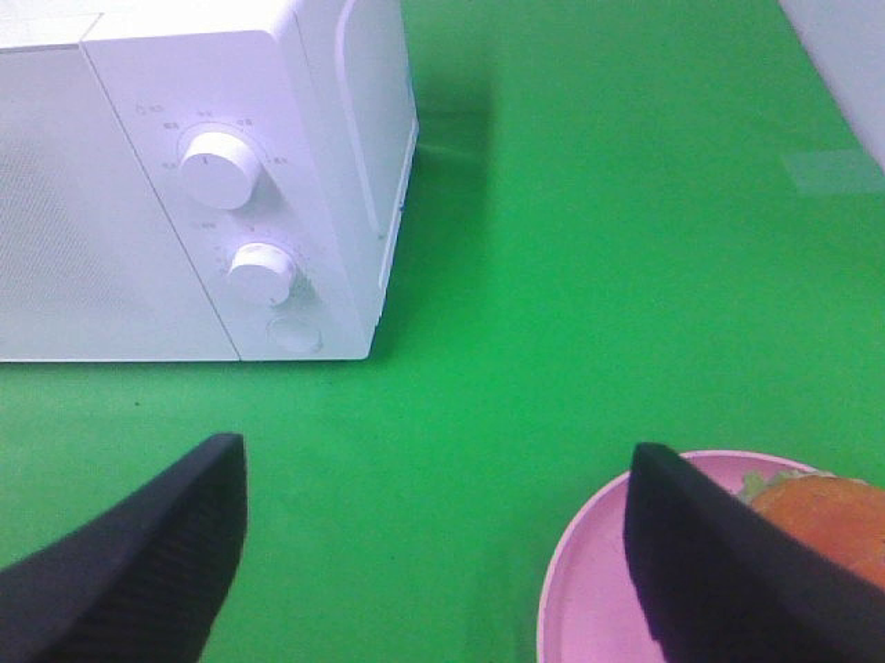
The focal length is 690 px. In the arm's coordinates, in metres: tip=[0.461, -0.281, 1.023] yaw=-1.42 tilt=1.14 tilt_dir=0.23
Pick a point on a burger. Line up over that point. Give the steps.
Burger: at (830, 517)
Where the gripper would land: below the picture
Error right in the picture ~ 0.130 m
Error up in the picture ~ 0.067 m
Picture right, in the arm's axes = (cos(yaw), sin(yaw)) = (cos(-1.42), sin(-1.42)) = (0.150, -0.989)
Picture up, in the arm's axes = (-sin(yaw), cos(yaw)) = (0.989, 0.150)
Move = error right * picture right + error up * picture up = 0.130 * (0.150, -0.989) + 0.067 * (0.989, 0.150) = (0.086, -0.119) m
Goal = tip + move = (0.461, -0.281) + (0.086, -0.119) = (0.547, -0.400) m
Distance to move = sqrt(0.086**2 + (-0.119)**2) = 0.147 m
Already lined up (within 0.02 m)? 0.147 >= 0.02, so no
